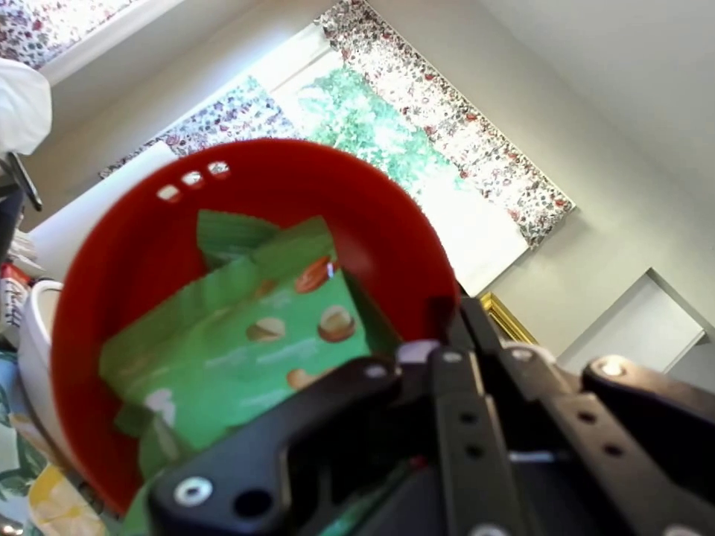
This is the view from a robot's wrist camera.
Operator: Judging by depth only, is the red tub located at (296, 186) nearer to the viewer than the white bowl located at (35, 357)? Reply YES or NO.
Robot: YES
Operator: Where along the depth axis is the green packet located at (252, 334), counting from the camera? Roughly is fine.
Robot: The green packet located at (252, 334) sits about 15 cm away.
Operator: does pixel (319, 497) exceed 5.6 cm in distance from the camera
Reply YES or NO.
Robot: YES
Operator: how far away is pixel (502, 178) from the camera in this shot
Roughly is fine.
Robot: Around 221 cm.
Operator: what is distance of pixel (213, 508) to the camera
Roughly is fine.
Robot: It's 8 cm away.
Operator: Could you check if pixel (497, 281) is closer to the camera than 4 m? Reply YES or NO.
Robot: YES
